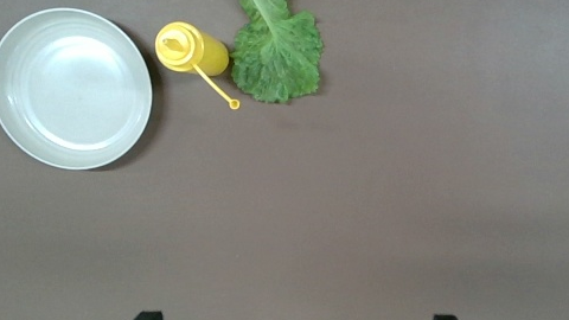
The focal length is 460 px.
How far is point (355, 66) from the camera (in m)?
0.592
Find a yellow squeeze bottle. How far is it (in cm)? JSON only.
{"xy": [185, 49], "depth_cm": 43.8}
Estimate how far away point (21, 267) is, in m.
0.622
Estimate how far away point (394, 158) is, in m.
0.612
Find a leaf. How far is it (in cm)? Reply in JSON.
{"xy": [277, 46], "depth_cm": 56.6}
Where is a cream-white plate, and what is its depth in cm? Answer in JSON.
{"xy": [70, 78], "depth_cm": 58.0}
